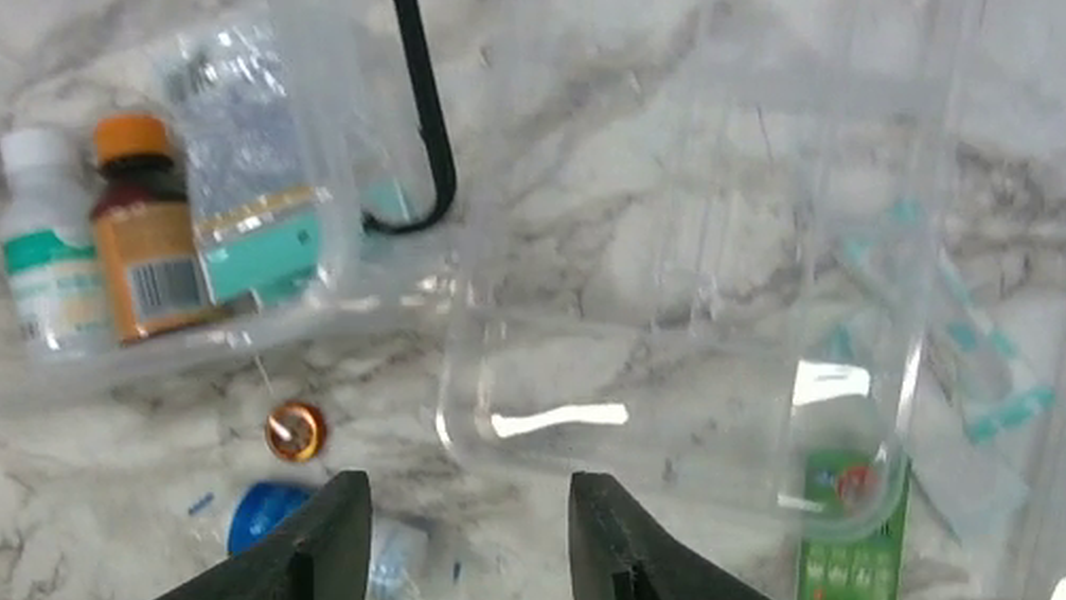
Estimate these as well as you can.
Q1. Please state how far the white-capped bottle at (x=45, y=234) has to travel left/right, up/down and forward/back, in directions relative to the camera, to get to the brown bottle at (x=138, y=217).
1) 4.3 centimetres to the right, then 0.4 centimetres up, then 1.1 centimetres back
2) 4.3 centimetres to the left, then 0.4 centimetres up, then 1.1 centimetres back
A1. 1)

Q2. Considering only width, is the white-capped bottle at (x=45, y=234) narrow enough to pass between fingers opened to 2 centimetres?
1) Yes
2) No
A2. 2)

